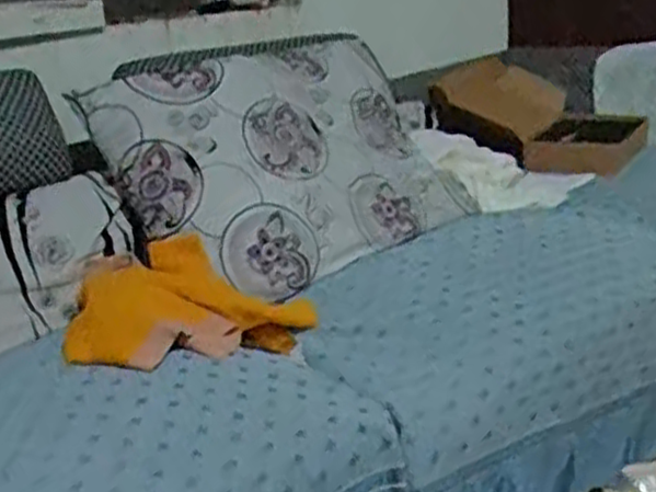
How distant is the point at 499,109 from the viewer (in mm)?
2279

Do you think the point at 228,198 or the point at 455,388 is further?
the point at 228,198

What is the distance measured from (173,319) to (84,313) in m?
0.17

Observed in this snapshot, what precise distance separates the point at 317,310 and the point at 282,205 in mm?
214

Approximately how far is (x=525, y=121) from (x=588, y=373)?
1.00 meters

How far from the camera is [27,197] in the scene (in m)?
1.46

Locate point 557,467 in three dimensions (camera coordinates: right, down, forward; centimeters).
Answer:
(40.6, 39.1, 145.1)

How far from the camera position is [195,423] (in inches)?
44.72

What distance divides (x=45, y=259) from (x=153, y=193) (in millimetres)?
225

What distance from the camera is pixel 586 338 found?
1.42 meters

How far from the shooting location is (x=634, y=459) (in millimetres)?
1635

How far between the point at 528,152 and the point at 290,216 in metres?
0.87

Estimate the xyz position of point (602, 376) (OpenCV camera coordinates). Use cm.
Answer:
(49.4, 23.5, 148.6)

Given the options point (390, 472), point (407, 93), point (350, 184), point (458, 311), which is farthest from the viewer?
point (407, 93)

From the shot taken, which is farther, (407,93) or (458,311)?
(407,93)

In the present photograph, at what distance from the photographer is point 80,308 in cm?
138.8

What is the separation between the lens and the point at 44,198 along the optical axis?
4.877ft

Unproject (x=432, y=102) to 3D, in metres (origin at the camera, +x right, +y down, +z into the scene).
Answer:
(0.269, -0.372, 2.143)

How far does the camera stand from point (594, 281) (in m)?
1.56

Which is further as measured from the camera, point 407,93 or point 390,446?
point 407,93

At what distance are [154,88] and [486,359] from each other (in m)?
0.79

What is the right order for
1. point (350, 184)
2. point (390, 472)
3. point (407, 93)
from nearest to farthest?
1. point (390, 472)
2. point (350, 184)
3. point (407, 93)

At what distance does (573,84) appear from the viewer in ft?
8.35
